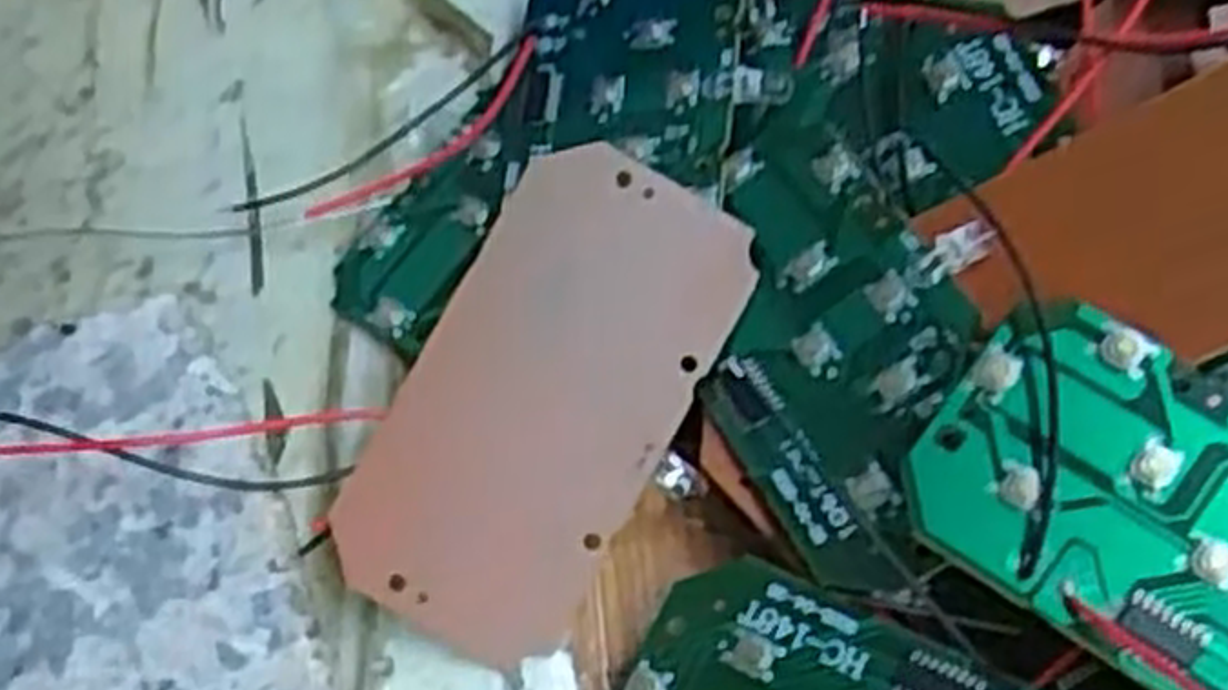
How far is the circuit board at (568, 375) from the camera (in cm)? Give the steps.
Endpoints: (667, 177), (419, 636)
Actual size ≈ 7.6 cm
Size in pixels = √((667 − 419)² + (636 − 177)²) = 522 px
Focal length ≈ 1410 px
Depth = focal length × actual size / size in pixels = 1410 × 7.6 / 522 = 20.5 cm
